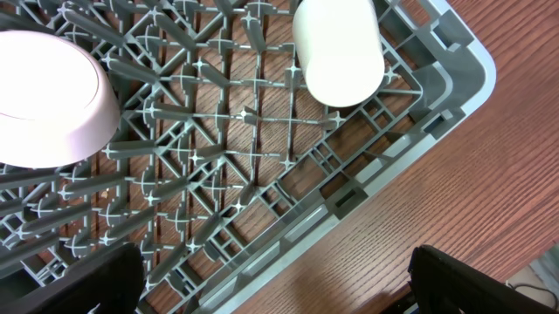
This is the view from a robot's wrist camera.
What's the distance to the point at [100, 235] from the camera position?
13.1 in.
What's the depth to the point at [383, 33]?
11.5 in.
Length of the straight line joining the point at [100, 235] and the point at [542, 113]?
20.5 in.
